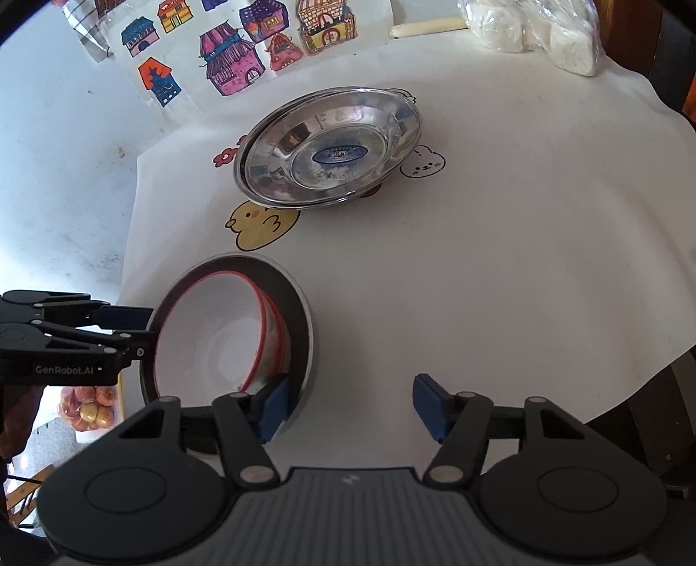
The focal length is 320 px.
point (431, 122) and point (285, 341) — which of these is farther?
point (431, 122)

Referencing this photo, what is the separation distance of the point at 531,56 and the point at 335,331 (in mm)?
451

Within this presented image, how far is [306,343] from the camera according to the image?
149 millimetres

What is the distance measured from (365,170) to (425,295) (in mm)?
114

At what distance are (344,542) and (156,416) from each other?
6.3 cm

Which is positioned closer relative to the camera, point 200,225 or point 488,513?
point 488,513

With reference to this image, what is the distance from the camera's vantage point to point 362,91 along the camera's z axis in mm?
266

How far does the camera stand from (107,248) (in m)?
0.503

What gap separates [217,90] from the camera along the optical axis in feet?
1.182

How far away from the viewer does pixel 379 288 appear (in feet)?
0.718

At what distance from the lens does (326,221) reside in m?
0.252

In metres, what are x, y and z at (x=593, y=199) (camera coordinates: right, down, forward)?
(0.203, -0.086, 0.204)

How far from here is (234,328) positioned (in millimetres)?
162

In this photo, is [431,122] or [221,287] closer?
[221,287]

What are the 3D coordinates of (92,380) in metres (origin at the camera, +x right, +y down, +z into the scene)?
(-0.137, 0.041, 0.125)

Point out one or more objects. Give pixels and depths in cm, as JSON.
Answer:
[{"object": "black bowl", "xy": [300, 317], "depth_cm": 15.7}]

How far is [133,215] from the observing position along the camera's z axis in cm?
33.4

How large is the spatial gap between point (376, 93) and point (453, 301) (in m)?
0.210
